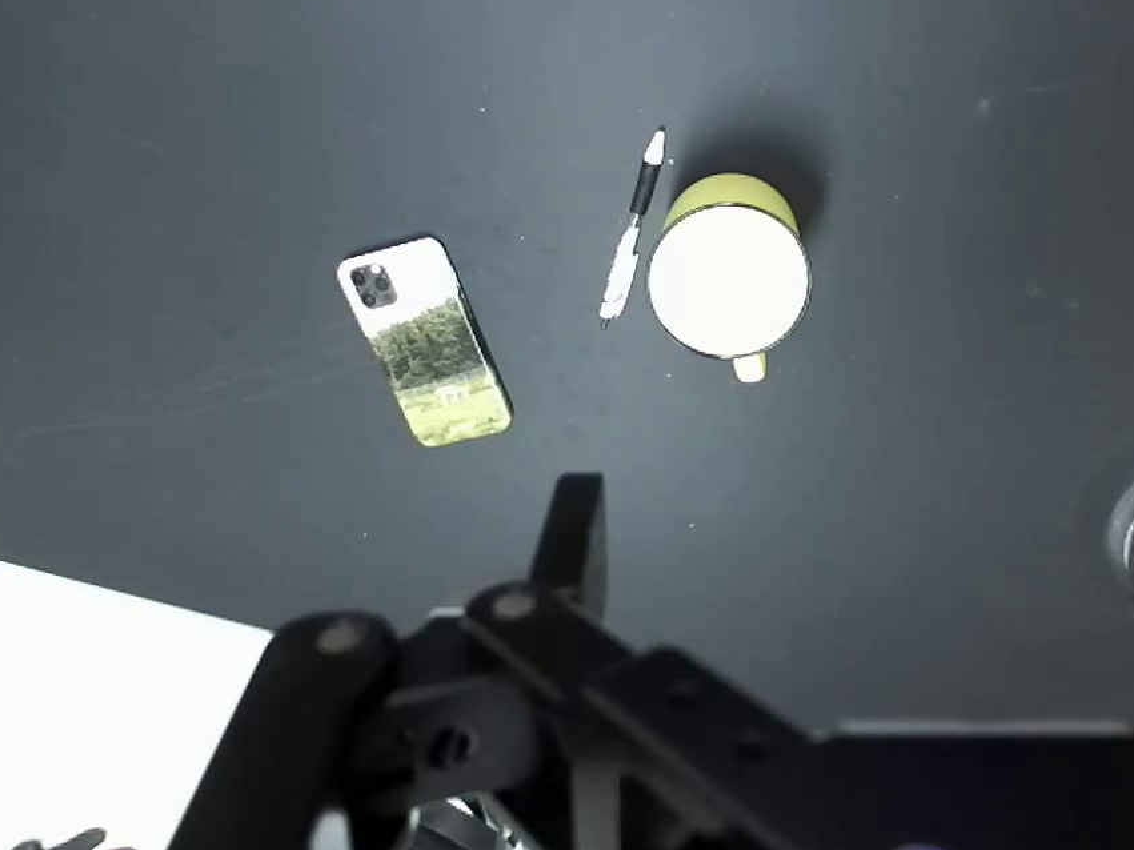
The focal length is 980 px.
Input: Camera's view: is rightward or leftward the way to push the phone so it ends up touching the yellow mug?
Output: Rightward
Input: If the image is turned a quarter turn clockwise, does the phone end up lower or higher than the yellow mug?
Output: Higher
